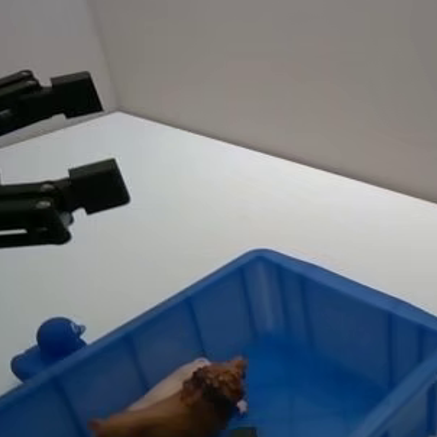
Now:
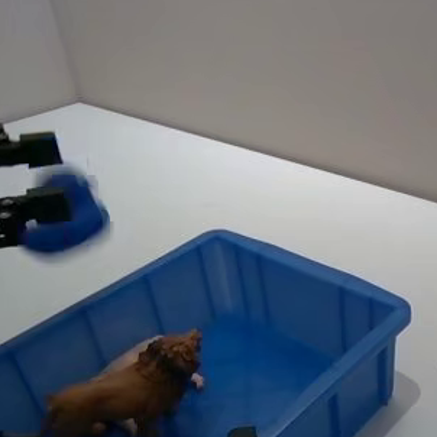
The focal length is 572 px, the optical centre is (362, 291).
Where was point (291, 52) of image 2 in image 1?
[332, 63]
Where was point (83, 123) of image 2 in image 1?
[122, 134]
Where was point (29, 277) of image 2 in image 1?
[71, 292]
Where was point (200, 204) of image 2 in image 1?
[239, 218]
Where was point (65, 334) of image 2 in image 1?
[109, 359]
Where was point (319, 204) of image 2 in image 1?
[359, 218]
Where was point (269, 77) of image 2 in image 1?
[309, 88]
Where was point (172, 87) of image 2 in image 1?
[211, 97]
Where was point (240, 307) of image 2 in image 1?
[283, 328]
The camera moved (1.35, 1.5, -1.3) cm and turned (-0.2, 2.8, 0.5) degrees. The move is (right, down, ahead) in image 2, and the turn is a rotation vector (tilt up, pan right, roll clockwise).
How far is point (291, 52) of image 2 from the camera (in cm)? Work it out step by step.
Match in image 1: (332, 63)
Lens distortion: small
Corrected for the turn = (332, 63) rotated by (0.2, -2.8, -0.5) degrees = (302, 60)
Disparity in x = 302 - 291 = 11 px
Pixels from centre = 302 - 362 = -60 px
Depth = (focal length * move right - pixels from centre * move ahead) / disparity = (572 * 1.35 - (-60) * (-1.3)) / 11 = (772.2 - 78) / 11 = 694.2 / 11 = 63.1 cm
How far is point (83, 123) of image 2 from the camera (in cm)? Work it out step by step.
Match in image 1: (122, 134)
Lens distortion: small
Corrected for the turn = (122, 134) rotated by (0.2, -2.8, -0.5) degrees = (87, 131)
Disparity in y = 131 - 123 = 8 px, too small to triangulate
Depth by eye: about 83.6 cm
